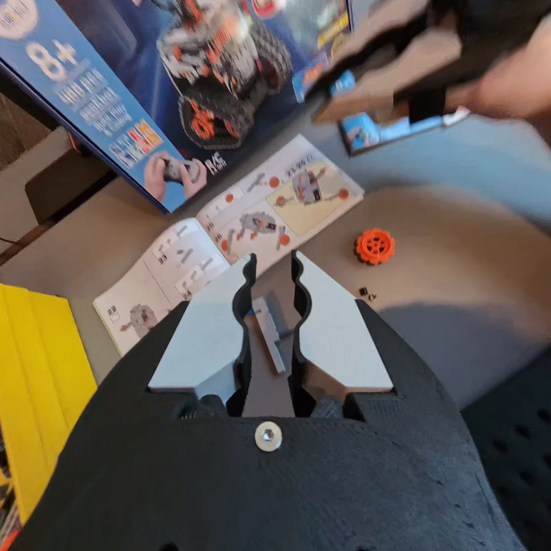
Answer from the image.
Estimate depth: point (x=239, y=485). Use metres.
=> 0.043
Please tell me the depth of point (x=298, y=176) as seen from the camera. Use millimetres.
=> 303
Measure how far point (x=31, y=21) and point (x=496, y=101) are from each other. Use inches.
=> 13.8
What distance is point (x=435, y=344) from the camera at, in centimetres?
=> 23.5
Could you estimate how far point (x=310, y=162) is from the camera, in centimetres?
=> 30.4
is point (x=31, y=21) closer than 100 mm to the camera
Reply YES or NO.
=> NO.
